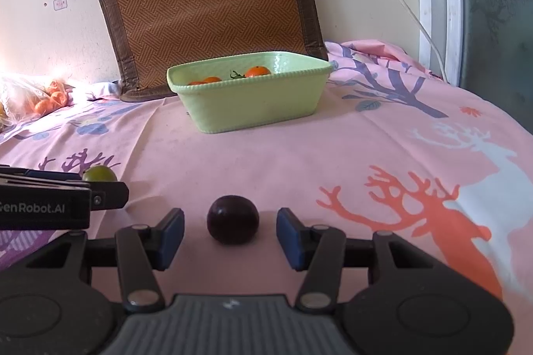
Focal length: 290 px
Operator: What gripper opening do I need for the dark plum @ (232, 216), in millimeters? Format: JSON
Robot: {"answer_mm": 25}
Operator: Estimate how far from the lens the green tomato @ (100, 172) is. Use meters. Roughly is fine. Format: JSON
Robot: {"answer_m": 0.17}
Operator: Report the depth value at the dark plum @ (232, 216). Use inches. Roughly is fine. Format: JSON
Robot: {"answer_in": 5}
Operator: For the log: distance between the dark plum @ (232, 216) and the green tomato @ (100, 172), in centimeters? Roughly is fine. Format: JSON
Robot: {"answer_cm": 9}
